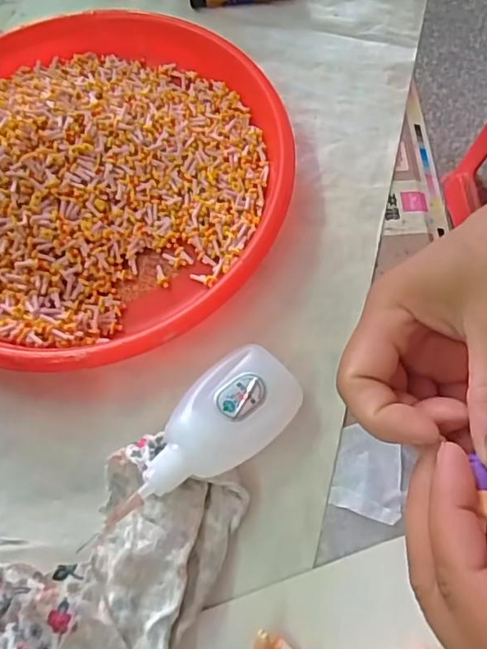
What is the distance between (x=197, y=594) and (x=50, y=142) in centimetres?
24.4

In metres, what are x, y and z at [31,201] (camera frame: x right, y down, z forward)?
(-0.115, -0.069, 0.316)

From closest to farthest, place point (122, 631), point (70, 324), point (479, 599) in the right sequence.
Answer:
point (479, 599) < point (122, 631) < point (70, 324)

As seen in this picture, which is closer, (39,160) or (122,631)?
(122,631)

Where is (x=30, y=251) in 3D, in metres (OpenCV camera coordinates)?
(-0.114, -0.041, 0.317)

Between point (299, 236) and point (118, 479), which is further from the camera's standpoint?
point (299, 236)

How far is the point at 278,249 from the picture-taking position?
333 millimetres

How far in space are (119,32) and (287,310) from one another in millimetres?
224

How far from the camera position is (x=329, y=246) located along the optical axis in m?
0.330

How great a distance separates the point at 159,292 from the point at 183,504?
0.113 meters

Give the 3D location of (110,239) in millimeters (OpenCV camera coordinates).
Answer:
(-75, -50, 327)

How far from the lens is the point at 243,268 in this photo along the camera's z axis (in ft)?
0.975

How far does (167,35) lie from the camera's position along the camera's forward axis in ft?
1.191

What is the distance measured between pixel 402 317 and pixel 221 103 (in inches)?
8.17

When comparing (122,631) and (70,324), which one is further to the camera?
(70,324)

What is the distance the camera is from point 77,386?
32.0 centimetres

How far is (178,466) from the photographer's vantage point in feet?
0.876

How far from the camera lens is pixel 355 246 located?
0.329m

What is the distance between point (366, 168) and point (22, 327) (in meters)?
0.217

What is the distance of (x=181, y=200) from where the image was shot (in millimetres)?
335

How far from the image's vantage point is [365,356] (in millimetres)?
235

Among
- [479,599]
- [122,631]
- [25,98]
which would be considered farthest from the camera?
[25,98]
